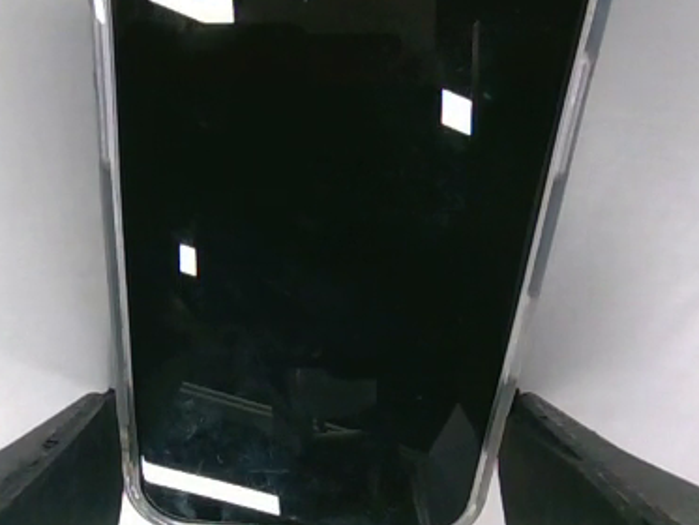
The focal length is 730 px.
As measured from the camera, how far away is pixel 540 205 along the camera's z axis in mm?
118

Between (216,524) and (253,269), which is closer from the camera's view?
(253,269)

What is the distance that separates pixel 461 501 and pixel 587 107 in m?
0.077

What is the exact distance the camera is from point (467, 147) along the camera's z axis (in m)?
0.113

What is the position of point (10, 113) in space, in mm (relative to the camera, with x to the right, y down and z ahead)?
(-57, -25, 123)

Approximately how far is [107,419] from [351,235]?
2.13 inches

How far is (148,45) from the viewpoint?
0.105 meters

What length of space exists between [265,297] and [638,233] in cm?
6.6

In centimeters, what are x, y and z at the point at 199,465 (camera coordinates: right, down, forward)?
(-2.8, 3.8, 13.4)

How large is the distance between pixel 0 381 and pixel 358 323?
7.7cm

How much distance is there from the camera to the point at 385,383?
0.425 ft

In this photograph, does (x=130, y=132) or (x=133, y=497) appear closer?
(x=130, y=132)

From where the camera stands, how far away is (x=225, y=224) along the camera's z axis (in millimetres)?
116

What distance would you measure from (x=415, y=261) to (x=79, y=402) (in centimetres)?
6.6

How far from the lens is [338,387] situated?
0.426 ft

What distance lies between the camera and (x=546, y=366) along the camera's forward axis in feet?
0.465

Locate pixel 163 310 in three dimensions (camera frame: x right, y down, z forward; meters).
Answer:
(-0.032, 0.008, 0.122)

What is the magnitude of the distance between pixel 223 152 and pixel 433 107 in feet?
0.105

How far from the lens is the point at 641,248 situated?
13.2 centimetres

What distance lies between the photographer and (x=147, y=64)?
0.349ft
